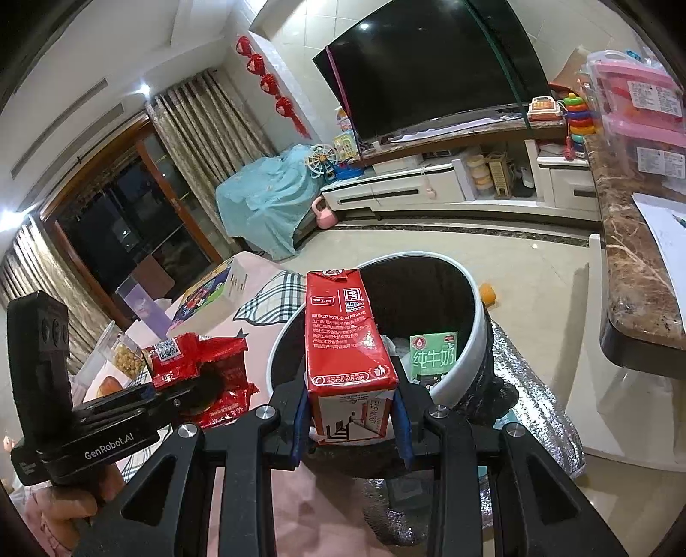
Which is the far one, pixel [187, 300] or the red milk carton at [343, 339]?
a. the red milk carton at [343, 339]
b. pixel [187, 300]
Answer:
b.
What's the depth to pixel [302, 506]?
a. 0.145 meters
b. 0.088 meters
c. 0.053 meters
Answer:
a.
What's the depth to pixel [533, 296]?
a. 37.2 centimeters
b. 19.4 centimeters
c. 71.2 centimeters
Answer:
c.
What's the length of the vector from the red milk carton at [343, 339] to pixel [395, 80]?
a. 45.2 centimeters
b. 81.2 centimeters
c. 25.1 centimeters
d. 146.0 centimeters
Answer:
d.
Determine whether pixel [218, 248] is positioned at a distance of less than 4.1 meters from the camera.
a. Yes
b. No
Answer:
a.
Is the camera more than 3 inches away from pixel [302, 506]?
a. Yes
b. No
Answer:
a.
